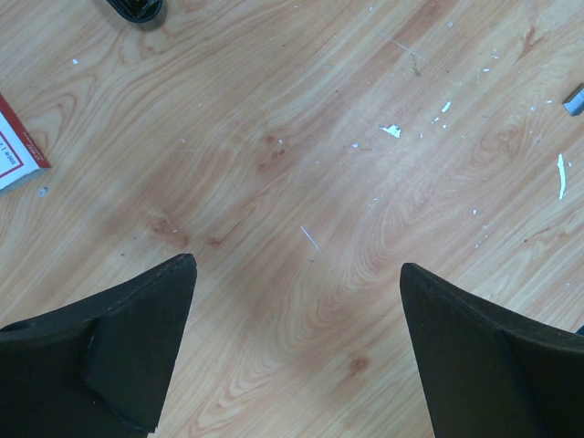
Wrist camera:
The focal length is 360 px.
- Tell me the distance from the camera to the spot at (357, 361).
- Roughly 26.8 cm.
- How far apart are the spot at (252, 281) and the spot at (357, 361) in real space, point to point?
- ~10.1 cm
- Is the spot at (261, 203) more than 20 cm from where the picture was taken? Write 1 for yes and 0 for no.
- 1
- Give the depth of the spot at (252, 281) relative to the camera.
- The depth is 25.0 cm.
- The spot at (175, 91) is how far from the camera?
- Its depth is about 22.6 cm.
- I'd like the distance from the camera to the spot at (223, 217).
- I'd say 24.1 cm.
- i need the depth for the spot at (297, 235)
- Its depth is about 24.9 cm.
